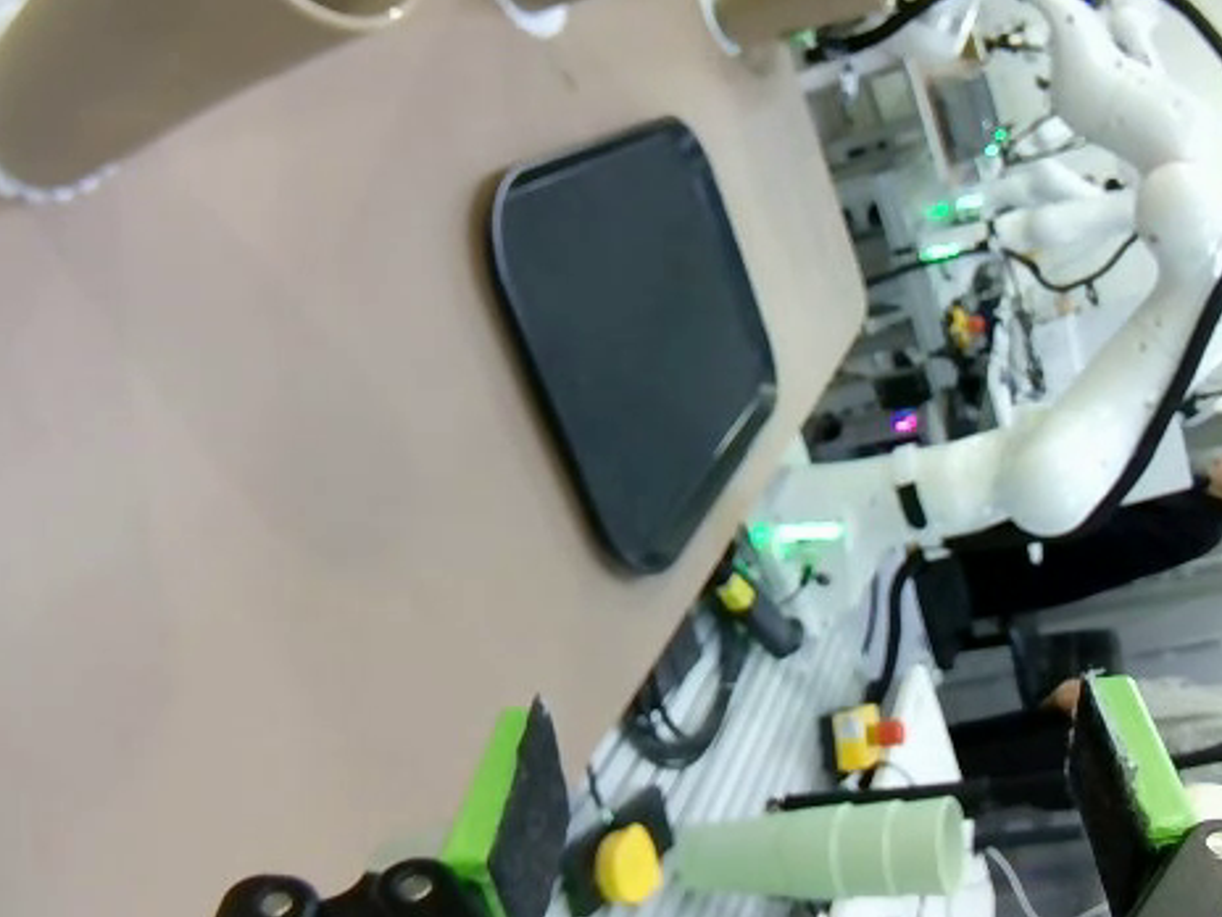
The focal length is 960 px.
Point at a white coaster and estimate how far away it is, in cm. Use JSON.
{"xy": [546, 25], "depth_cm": 61.8}
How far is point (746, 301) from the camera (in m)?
0.829
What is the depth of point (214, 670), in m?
0.306
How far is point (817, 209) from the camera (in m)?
1.115
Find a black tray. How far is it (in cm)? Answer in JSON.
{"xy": [617, 262], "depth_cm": 65.1}
